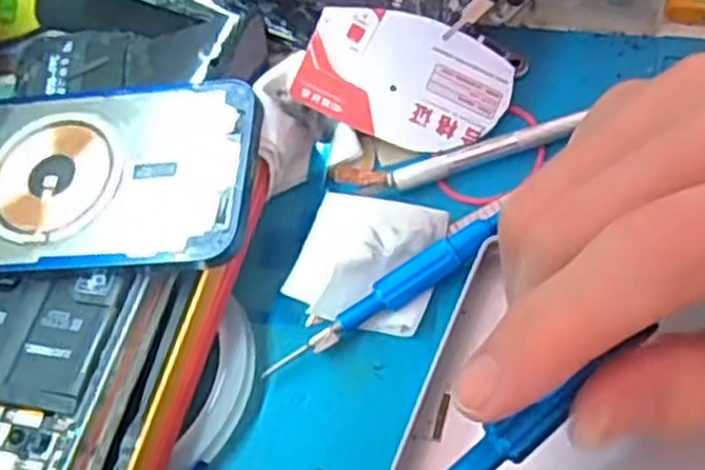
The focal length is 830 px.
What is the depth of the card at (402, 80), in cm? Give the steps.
Endpoints: (311, 35), (499, 122)
True span ≈ 7.7 cm
Span in pixels = √((499 − 311)² + (122 − 35)²) = 207 px
Depth = focal length × true span ÷ span in pixels = 830 × 7.7 ÷ 207 = 30.9 cm
